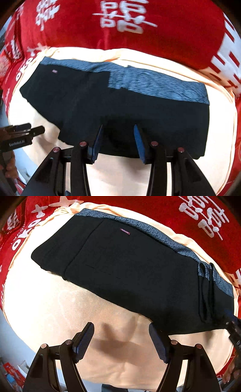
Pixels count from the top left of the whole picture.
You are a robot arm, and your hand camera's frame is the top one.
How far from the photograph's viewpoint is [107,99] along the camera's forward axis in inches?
7.39

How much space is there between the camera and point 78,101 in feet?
0.66

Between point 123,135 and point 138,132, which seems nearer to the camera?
point 138,132

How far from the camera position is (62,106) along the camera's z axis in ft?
0.65

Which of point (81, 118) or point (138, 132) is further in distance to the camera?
point (81, 118)

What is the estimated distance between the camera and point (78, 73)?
231 millimetres

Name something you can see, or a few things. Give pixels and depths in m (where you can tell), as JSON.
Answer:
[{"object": "pants", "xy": [120, 102]}, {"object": "cream cloth", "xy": [125, 176], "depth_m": 0.139}]

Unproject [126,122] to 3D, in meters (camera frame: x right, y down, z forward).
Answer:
(0.013, 0.036, 0.161)

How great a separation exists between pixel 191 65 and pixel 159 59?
0.10 meters

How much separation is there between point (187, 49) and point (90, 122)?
0.29 metres

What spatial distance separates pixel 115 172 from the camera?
0.14 metres

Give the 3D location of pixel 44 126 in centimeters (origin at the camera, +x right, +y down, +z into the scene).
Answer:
(-22.1, 7.3, 20.0)

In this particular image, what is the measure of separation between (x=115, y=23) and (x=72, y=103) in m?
0.23

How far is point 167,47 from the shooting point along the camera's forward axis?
18.5 centimetres

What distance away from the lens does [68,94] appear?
0.690ft

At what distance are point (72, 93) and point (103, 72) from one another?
3.67 inches

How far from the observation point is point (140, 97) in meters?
0.17

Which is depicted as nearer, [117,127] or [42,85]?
[117,127]
